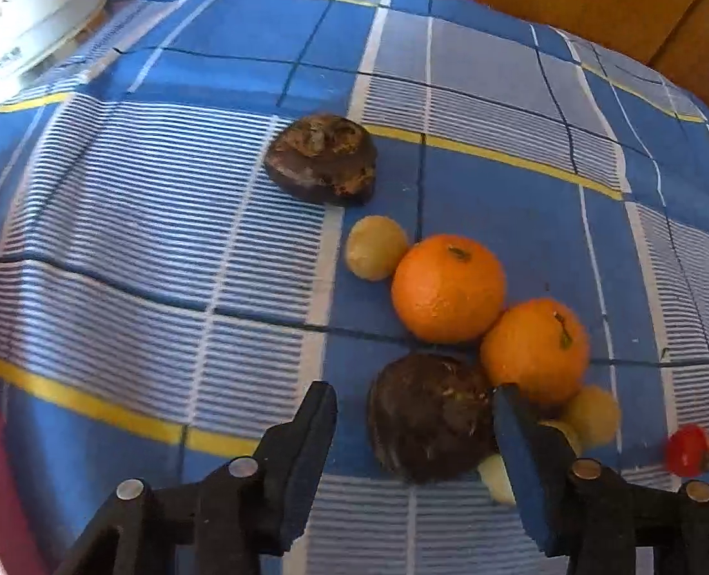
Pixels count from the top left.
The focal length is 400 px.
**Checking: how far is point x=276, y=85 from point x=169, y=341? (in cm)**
About 14.9 cm.

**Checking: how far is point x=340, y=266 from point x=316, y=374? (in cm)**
About 4.5 cm.

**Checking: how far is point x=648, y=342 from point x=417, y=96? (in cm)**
About 18.8 cm.

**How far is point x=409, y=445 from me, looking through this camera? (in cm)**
Its depth is about 11.2 cm.

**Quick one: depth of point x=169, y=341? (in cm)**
Maybe 13.5 cm.

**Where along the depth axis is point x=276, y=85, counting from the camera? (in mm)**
It's about 200 mm away.

